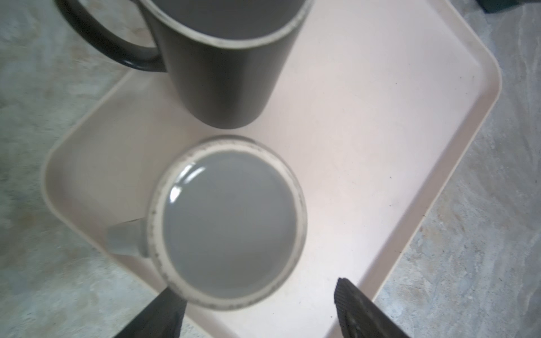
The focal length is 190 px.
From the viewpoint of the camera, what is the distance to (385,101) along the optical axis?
0.195m

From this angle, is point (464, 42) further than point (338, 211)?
Yes

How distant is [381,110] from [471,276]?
0.199m

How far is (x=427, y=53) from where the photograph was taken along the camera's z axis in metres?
0.207

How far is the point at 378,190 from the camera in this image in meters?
0.190

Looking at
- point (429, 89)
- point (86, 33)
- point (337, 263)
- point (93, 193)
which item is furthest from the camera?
point (429, 89)

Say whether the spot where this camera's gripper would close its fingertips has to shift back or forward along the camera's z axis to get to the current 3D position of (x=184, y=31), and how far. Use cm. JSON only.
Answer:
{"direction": "back", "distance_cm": 2.5}

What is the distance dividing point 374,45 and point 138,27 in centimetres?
22.5

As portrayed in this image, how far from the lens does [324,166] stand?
180 millimetres

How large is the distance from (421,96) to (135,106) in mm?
281

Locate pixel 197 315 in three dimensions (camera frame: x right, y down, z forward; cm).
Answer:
(-5.2, 10.3, 15.5)

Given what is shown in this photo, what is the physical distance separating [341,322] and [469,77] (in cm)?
29.2

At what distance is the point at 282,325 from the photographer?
167 mm

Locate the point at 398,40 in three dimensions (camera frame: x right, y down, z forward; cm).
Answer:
(14.7, -13.9, 20.1)

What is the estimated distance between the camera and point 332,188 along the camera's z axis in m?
0.181

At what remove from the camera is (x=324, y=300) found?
175 mm

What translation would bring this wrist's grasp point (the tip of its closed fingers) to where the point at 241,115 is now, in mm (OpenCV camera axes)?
(-14, -96, 46)

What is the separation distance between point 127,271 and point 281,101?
0.180 meters

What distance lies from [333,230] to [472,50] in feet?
0.819

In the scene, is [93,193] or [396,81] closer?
[93,193]

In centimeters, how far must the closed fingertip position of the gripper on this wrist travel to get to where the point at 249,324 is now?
9.5

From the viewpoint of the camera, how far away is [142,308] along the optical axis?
0.151 metres

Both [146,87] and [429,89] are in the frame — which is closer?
[146,87]

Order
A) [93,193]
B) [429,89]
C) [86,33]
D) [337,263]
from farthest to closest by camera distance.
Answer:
[429,89] > [337,263] > [93,193] > [86,33]

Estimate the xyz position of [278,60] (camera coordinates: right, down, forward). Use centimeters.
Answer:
(0.8, -5.5, 9.2)

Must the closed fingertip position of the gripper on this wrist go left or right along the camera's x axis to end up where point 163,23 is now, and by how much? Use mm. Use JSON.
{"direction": "left", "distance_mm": 35}

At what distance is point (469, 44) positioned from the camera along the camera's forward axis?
211 mm
